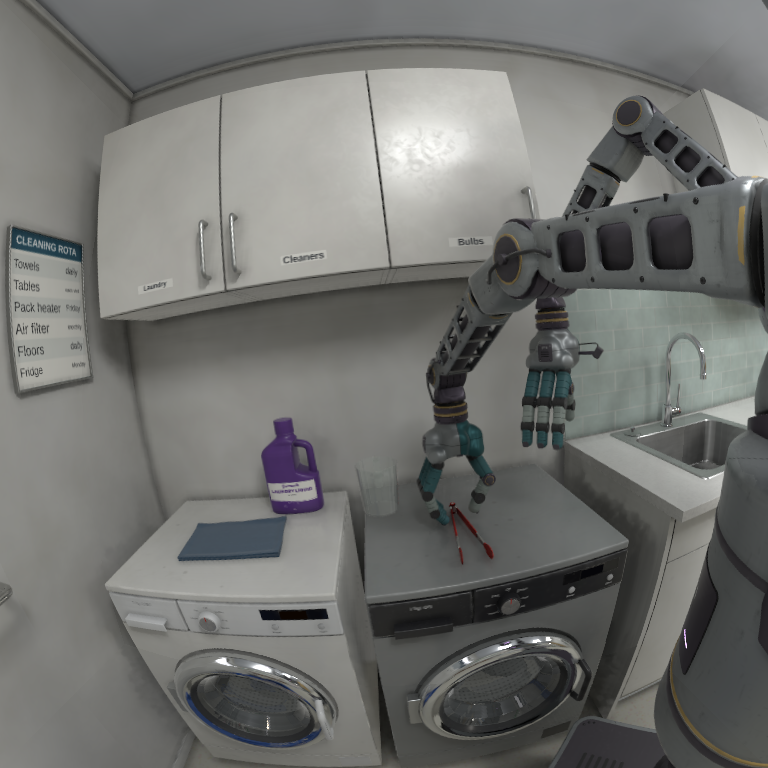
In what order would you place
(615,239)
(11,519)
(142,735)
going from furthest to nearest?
(142,735)
(11,519)
(615,239)

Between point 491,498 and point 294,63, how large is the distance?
64.23 inches

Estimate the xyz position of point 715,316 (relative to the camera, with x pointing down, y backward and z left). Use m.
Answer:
(-0.295, -1.222, -1.450)

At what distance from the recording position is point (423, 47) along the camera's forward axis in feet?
3.42

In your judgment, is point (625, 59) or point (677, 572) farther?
point (625, 59)

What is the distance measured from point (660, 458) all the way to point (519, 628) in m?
0.66

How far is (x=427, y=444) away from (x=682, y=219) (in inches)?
28.93

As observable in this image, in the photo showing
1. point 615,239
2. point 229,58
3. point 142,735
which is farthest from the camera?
point 229,58

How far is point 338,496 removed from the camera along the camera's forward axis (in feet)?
3.93

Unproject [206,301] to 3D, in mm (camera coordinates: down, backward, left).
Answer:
(-226, -961, 487)

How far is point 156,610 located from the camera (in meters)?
0.69

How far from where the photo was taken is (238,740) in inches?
28.30

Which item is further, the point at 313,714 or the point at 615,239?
the point at 313,714

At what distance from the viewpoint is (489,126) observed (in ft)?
2.70

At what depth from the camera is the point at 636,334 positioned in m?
1.22

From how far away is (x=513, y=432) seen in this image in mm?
1243

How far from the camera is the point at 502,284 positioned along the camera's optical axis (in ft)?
1.65

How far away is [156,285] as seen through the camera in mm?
840

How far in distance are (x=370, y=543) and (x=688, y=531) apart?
2.684ft

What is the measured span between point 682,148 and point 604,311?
31.98 inches

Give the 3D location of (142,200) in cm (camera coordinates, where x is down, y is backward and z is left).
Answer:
(-49.2, -80.6, 64.7)

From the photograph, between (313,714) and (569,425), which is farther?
(569,425)

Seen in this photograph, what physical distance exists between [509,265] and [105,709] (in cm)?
140.8
